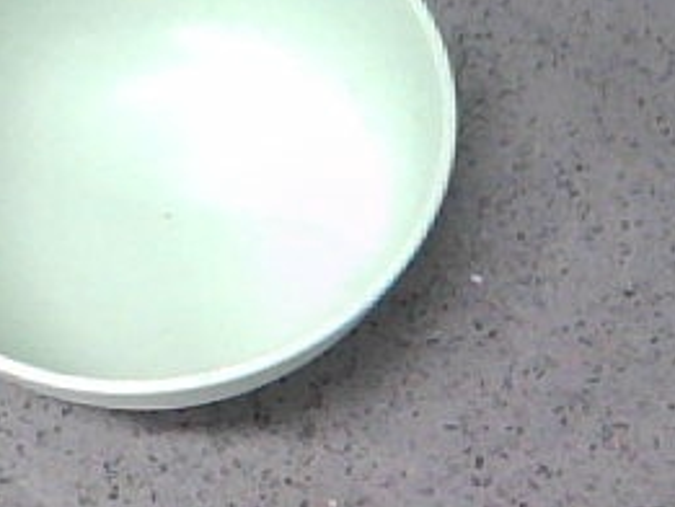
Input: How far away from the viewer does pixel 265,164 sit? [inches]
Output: 13.1
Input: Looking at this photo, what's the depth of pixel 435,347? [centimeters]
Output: 31.2
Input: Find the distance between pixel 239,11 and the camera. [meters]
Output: 0.329
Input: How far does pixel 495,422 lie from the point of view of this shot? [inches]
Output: 11.9
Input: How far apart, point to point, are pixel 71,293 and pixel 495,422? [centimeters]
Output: 10.8
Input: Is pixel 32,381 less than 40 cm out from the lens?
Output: yes
